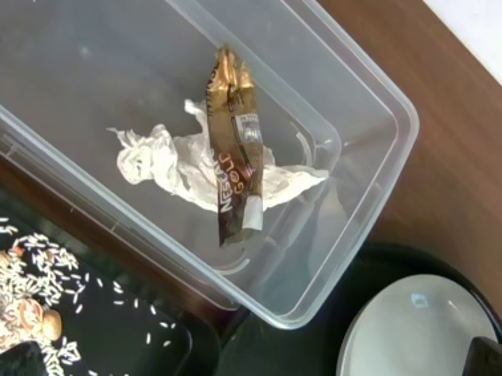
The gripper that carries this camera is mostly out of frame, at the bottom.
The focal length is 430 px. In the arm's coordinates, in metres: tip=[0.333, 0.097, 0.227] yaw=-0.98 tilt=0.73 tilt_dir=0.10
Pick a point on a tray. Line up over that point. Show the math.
Tray: at (122, 331)
Where the gripper would land: (129, 309)
Offset right in the picture ≈ -0.003 m
Offset up in the picture ≈ -0.016 m
Picture right, in the arm's axes = (cos(yaw), sin(yaw)) = (cos(-0.98), sin(-0.98)) = (0.557, -0.830)
Picture up, in the arm's axes = (-sin(yaw), cos(yaw)) = (0.830, 0.557)
Move = offset right × picture right + offset up × picture up = -0.003 × (0.557, -0.830) + (-0.016) × (0.830, 0.557) = (-0.015, -0.006) m
Goal = tip + move = (0.333, 0.097) + (-0.015, -0.006) = (0.318, 0.091) m
Length of the move = √((-0.015)² + (-0.006)²) = 0.016 m
Lined up before moving (within 0.02 m)? 0.016 < 0.02, so yes
